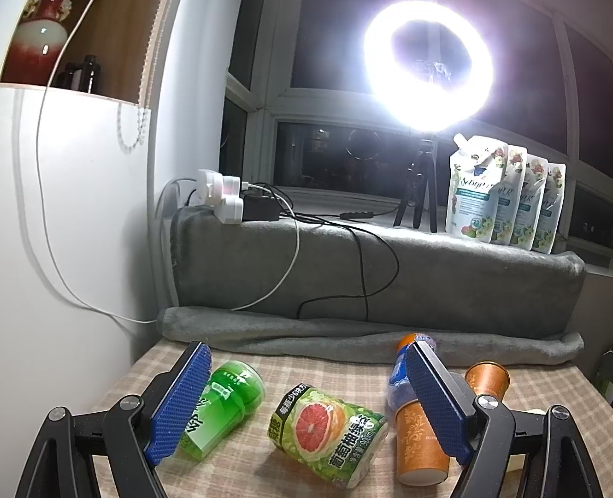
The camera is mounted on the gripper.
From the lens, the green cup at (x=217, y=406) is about 239 mm away.
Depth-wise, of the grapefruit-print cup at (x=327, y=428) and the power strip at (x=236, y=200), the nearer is the grapefruit-print cup.
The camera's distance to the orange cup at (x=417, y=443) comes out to 206 mm.
